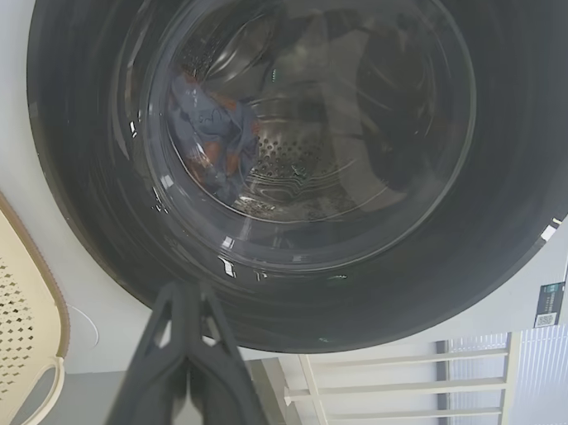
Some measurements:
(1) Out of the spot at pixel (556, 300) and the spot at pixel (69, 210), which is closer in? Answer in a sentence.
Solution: That's the spot at pixel (69, 210).
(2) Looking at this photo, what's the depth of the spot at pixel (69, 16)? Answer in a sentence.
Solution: I'd estimate 11.2 in.
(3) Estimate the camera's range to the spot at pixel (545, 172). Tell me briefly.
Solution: About 14.0 in from the camera.
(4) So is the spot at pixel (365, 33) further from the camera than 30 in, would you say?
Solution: nope
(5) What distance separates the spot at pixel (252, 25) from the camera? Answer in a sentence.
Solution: The camera is 13.8 in from the spot at pixel (252, 25).
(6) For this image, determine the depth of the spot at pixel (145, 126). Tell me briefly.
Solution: About 14.6 in from the camera.
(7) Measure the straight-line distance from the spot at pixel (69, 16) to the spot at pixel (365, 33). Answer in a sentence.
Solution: I'd say 9.4 in.
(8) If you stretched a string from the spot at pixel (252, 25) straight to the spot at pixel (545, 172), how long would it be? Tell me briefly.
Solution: Best guess: 10.3 in.
